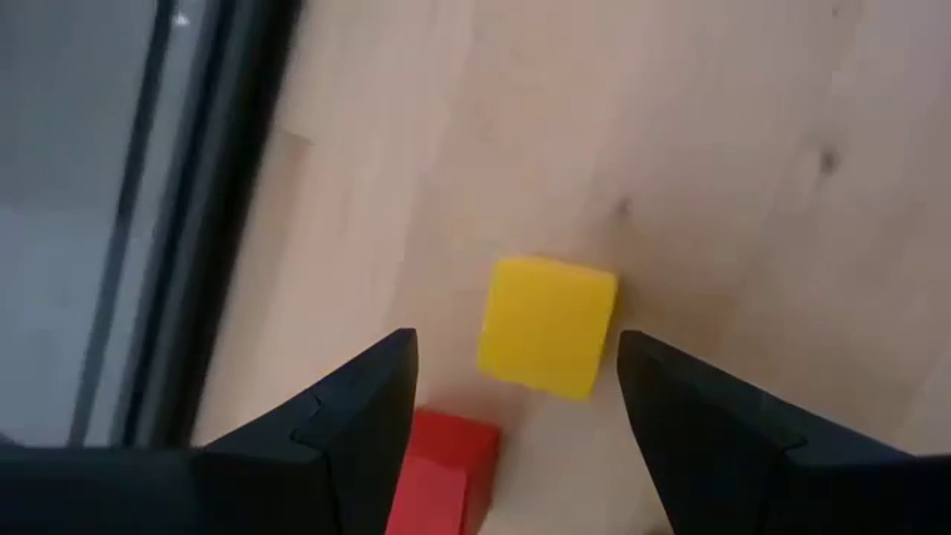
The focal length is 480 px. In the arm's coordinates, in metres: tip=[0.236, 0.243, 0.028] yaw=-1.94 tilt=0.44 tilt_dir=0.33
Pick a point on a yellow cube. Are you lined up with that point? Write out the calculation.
Yellow cube: at (550, 327)
Going straight down, the gripper lands at: (527, 353)
Offset right in the picture ~ 0.005 m
Offset up in the picture ~ 0.006 m
Picture right, in the arm's axes = (cos(yaw), sin(yaw)) = (cos(-1.94), sin(-1.94)) = (-0.361, -0.933)
Picture up, in the arm's axes = (-sin(yaw), cos(yaw)) = (0.933, -0.361)
Move = offset right * picture right + offset up * picture up = 0.005 * (-0.361, -0.933) + 0.006 * (0.933, -0.361) = (0.004, -0.007) m
Goal = tip + move = (0.236, 0.243) + (0.004, -0.007) = (0.240, 0.236) m
Distance to move = sqrt(0.004**2 + (-0.007)**2) = 0.008 m
Lined up (within 0.02 m)? 0.008 < 0.02, so yes
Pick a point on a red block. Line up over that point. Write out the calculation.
Red block: at (442, 474)
Going straight down, the gripper lands at: (527, 353)
Offset right in the picture ~ -0.023 m
Offset up in the picture ~ -0.034 m
Picture right, in the arm's axes = (cos(yaw), sin(yaw)) = (cos(-1.94), sin(-1.94)) = (-0.361, -0.933)
Picture up, in the arm's axes = (-sin(yaw), cos(yaw)) = (0.933, -0.361)
Move = offset right * picture right + offset up * picture up = -0.023 * (-0.361, -0.933) + (-0.034) * (0.933, -0.361) = (-0.023, 0.034) m
Goal = tip + move = (0.236, 0.243) + (-0.023, 0.034) = (0.213, 0.277) m
Distance to move = sqrt((-0.023)**2 + 0.034**2) = 0.041 m
Lined up before moving (within 0.02 m)? 0.041 >= 0.02, so no
